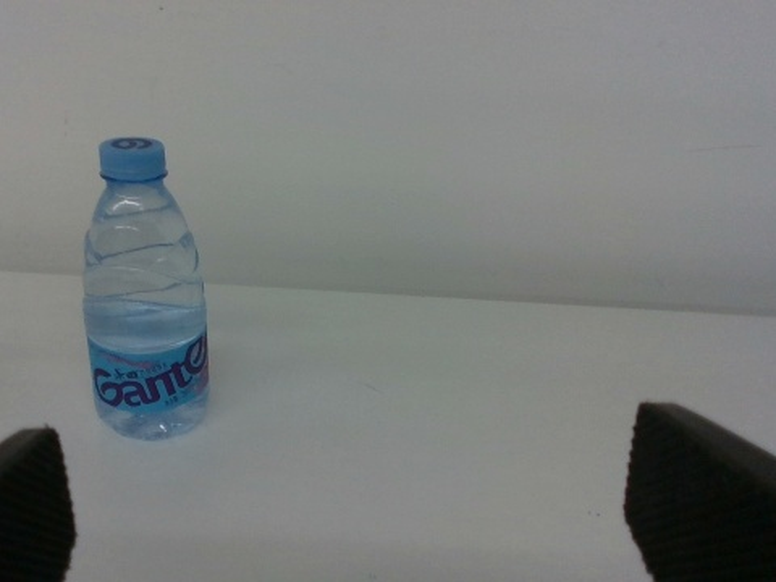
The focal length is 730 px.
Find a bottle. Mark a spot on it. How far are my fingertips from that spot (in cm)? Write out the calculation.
Where the fingertips would meet: at (357, 491), depth ≈ 11.9 cm
Bottle: at (141, 277), depth ≈ 38.8 cm
Forward = object depth - fingertip depth = 38.8 - 11.9 = 26.9 cm
Right of the fingertips ≈ -9.8 cm
Down from the fingertips ≈ -4.1 cm
Straight-line distance = sqrt(forward^2 + right^2 + down^2) = sqrt(26.9^2 + (-9.8)^2 + (-4.1)^2) = 28.9 cm
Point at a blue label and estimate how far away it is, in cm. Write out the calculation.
Position in the image: (146, 382)
Opposite edges: (92, 377), (207, 372)
Apparent size = sqrt((207 - 92)^2 + (377 - 372)^2) = 115 px
Real size ≈ 6.4 cm
Depth = focal length * real size / apparent size = 730 * 6.4 / 115 = 40.6 cm
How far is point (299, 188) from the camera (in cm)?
62.2
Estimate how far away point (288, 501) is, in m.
0.386
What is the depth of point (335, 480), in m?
0.404
